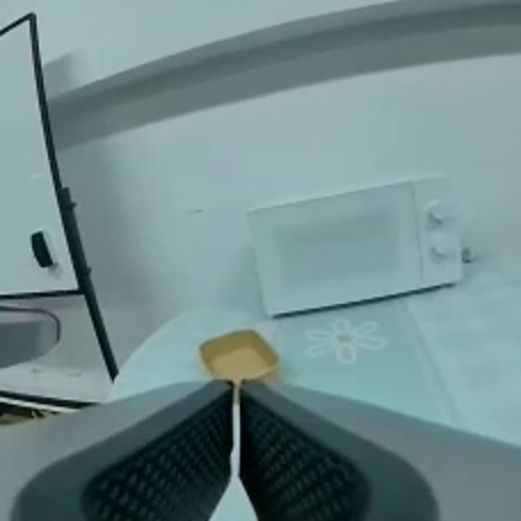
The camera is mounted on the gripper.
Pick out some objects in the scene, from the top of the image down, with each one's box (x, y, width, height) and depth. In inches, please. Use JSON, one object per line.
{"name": "white microwave", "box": [249, 176, 213, 139], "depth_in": 28.2}
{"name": "yellow bowl", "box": [199, 329, 82, 55], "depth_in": 24.7}

